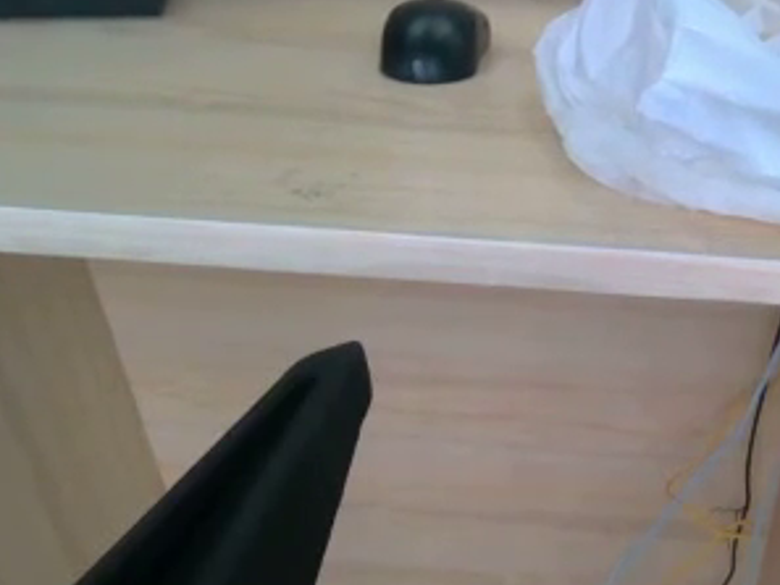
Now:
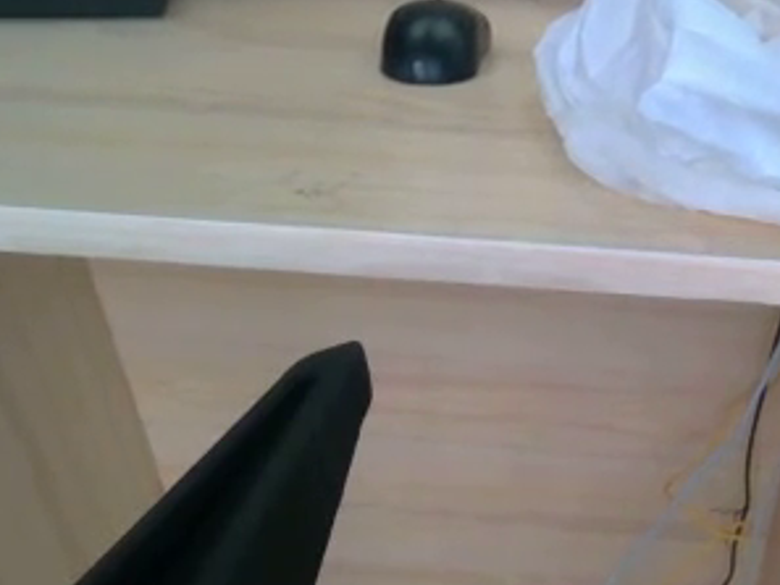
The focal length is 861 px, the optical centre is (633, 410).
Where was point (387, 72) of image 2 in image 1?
[386, 71]
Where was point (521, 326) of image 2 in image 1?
[521, 325]
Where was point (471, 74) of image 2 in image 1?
[470, 73]
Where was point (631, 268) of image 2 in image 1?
[632, 269]
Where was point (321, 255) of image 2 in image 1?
[320, 256]
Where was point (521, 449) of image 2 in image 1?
[521, 449]
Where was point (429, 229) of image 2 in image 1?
[428, 229]
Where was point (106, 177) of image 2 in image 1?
[104, 177]
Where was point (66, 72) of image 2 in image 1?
[65, 71]
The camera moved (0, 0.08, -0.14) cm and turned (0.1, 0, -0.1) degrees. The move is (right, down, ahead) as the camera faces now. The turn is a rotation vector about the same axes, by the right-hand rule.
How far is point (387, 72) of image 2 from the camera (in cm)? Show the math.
Match in image 1: (386, 71)
Lens distortion: small
With the camera's turn undone = (386, 71) rotated by (-0.1, 0, 0.1) degrees = (387, 72)
Shift in x = 387 - 387 = 0 px, too small to triangulate
Depth: about 44.7 cm
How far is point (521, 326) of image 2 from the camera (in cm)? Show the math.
Match in image 1: (521, 325)
Lens distortion: small
With the camera's turn undone = (521, 325) rotated by (-0.1, 0, 0.1) degrees = (521, 326)
Shift in x = 521 - 521 = 0 px, too small to triangulate
Depth: about 87.9 cm
